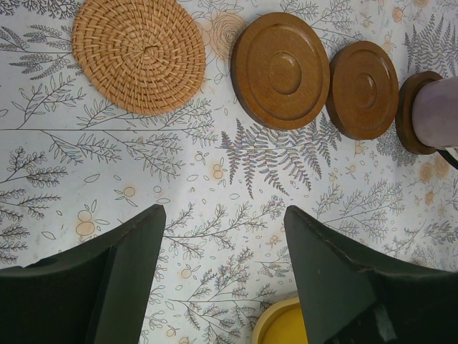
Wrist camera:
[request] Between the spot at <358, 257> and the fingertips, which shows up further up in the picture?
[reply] The fingertips
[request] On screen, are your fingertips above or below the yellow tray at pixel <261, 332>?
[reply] Above
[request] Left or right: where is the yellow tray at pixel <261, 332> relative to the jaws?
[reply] Right
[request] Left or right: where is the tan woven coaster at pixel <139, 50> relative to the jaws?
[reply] Left
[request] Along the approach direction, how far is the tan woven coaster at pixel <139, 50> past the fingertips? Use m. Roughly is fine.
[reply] Approximately 0.13 m
